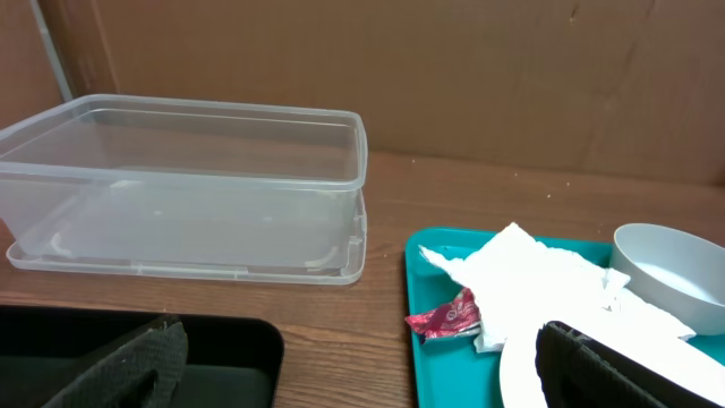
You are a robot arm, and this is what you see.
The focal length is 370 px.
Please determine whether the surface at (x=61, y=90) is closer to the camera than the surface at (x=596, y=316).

No.

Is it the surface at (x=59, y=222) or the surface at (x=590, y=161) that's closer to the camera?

The surface at (x=59, y=222) is the nearer one.

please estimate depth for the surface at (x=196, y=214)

I'd say 30.6 cm.

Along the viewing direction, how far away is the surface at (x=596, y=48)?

Roughly 51.6 cm.

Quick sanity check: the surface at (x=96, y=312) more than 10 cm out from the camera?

Yes.

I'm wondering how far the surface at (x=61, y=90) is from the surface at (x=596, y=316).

Close to 85.7 cm.

